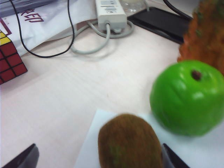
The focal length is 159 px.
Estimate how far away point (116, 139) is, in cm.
12.9
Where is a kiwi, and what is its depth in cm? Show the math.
Pixel: (129, 143)
Opposite edges: (97, 140), (159, 140)
Apparent size = 159 - 97 = 62 px
Real size ≈ 5.3 cm
Depth = focal length · real size / apparent size = 159 · 5.3 / 62 = 13.6 cm
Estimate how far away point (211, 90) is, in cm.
14.2
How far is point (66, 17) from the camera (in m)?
0.323
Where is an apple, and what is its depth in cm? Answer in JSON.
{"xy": [187, 98], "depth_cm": 14.5}
